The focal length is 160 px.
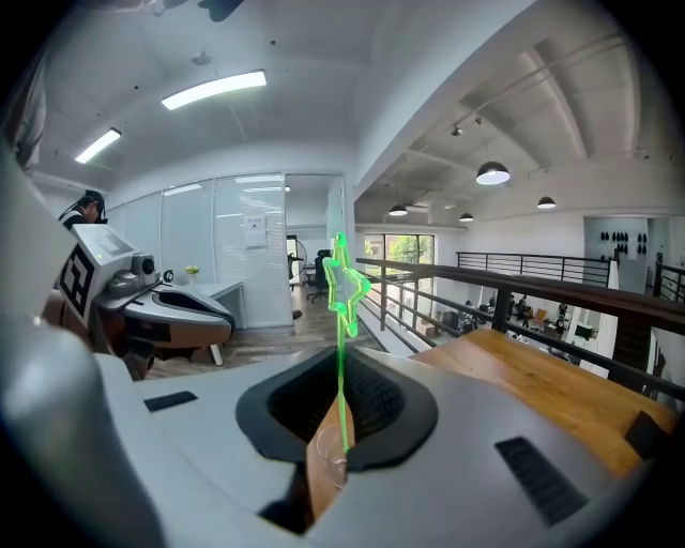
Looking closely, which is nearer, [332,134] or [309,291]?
[332,134]

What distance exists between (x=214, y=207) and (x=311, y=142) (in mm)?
1759

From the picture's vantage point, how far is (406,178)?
14.258 ft

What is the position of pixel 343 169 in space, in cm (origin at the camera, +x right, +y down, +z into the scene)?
(-1.4, -156.0, 223.3)

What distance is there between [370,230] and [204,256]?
15.856 ft

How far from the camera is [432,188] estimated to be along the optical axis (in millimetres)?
4771

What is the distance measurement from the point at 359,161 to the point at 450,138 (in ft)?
7.545

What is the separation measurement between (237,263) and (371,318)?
2.101 meters

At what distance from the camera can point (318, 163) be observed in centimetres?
214.9

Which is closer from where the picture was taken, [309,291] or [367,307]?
[367,307]

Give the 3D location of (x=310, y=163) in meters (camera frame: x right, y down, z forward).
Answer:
(-0.493, -1.620, 2.127)

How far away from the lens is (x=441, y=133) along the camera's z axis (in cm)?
232.1

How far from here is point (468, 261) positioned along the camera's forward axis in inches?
233.36

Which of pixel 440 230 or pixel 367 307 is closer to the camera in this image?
pixel 367 307

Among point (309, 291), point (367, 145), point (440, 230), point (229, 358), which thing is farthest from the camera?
point (440, 230)

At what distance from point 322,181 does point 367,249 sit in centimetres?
351.1

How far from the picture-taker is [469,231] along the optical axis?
5621 millimetres

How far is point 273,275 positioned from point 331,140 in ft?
7.452

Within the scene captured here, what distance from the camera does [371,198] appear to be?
489.4cm

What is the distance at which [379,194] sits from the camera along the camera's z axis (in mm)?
4898

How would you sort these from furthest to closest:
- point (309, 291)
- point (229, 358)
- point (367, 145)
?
point (309, 291)
point (367, 145)
point (229, 358)

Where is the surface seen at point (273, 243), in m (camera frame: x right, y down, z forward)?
(-1.002, -0.401, 2.176)

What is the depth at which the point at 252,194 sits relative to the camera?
2.021 m
